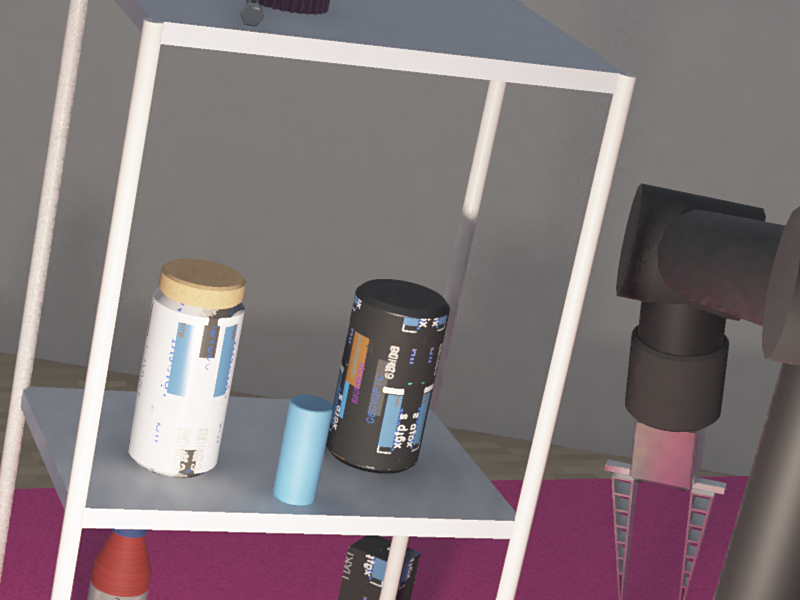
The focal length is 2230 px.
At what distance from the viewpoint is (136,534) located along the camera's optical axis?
70.83 inches

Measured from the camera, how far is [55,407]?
154.0 cm

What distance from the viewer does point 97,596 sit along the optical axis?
1811mm

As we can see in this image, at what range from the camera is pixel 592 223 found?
1437 millimetres

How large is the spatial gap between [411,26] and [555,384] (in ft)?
0.83

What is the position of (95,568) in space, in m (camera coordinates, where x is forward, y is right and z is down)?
(1.810, -0.247, 0.218)

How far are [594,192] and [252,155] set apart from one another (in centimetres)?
263.1

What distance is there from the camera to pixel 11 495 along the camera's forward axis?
1587mm

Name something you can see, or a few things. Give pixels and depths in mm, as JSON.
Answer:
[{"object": "bolt", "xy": [252, 13], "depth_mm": 1330}, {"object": "cylinder", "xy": [302, 450], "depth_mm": 1451}]

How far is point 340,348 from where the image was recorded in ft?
13.63

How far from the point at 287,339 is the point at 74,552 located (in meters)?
2.75

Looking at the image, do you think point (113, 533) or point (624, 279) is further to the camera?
point (113, 533)

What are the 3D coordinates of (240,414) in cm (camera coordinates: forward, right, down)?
(159.2, -11.4, 8.2)

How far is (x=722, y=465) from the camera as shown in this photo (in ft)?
13.98

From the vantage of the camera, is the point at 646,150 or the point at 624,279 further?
the point at 646,150

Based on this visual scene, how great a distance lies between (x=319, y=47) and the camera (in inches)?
52.61

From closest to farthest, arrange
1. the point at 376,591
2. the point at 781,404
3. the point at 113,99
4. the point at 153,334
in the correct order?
the point at 781,404 → the point at 153,334 → the point at 376,591 → the point at 113,99

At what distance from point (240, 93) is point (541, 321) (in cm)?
70.3
